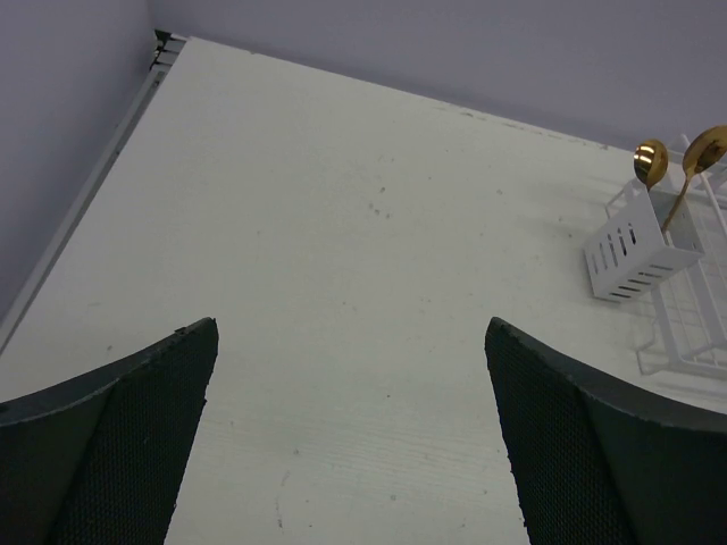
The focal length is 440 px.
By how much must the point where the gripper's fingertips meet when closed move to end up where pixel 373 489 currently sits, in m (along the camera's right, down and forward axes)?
(0.010, 0.162, 0.235)

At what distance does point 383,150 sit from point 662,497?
57.1 cm

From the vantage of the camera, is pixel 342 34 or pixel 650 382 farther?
pixel 342 34

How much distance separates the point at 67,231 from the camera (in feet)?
1.514

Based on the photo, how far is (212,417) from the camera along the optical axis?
387 mm

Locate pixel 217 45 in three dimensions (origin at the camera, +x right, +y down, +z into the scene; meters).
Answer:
(-0.222, -0.334, 0.636)

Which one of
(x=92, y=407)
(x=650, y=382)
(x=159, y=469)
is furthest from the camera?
(x=650, y=382)

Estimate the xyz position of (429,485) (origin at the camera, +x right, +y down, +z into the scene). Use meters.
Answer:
(0.053, 0.188, 0.395)

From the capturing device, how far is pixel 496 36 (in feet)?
1.964

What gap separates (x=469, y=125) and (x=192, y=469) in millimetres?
568

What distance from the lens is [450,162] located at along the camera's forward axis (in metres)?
0.610

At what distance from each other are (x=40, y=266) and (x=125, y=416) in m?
0.443

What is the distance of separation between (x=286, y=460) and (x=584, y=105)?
64.8cm

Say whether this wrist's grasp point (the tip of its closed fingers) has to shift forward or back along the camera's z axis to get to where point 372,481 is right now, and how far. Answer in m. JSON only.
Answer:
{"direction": "forward", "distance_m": 0.238}

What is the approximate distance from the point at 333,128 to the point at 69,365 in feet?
1.344

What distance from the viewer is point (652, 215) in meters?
0.467

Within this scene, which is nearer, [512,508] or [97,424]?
[97,424]

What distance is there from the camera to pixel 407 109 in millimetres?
648

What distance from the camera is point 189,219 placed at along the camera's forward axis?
48.2 cm

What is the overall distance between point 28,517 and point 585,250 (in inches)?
23.80

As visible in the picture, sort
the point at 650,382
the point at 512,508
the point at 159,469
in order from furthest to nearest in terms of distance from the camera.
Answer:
the point at 650,382, the point at 512,508, the point at 159,469

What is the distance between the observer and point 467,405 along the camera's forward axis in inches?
17.30

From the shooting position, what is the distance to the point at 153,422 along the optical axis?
10.8 centimetres

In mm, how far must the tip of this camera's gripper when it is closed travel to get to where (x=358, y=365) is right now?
296

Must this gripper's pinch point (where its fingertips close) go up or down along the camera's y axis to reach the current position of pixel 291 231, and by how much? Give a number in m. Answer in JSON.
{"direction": "up", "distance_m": 0.075}

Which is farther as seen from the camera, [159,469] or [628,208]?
[628,208]

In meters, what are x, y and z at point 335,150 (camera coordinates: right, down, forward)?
(-0.046, -0.164, 0.577)
